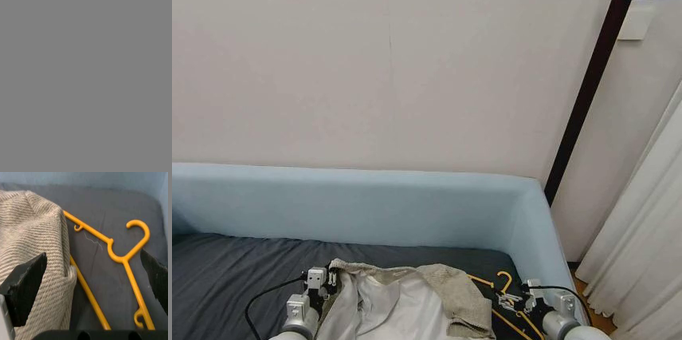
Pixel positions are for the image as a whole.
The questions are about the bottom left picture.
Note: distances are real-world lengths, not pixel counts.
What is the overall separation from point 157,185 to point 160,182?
12 mm

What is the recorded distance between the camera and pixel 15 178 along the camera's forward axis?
1.893ft

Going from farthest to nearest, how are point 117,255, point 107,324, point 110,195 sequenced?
point 110,195
point 117,255
point 107,324

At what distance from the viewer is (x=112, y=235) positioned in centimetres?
33.5

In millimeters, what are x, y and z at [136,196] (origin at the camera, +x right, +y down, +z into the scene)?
(196, -168, 424)

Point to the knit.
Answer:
(18, 238)

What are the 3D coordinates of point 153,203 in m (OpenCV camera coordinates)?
(0.244, -0.138, 0.395)

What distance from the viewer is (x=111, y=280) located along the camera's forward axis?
0.267 m

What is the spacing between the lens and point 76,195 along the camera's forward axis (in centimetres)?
45.3

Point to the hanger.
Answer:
(125,260)

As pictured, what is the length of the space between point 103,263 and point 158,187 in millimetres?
293

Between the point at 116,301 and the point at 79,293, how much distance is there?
8.3 cm

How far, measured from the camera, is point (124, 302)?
0.240 metres

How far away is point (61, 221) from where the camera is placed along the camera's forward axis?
24.4 cm

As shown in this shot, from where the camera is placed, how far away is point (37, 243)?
20.6 cm

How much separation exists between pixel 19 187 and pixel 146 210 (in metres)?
0.585

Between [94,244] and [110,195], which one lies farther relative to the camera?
[110,195]

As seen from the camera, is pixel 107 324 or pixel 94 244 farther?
pixel 94 244

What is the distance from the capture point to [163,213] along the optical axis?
1.140 feet
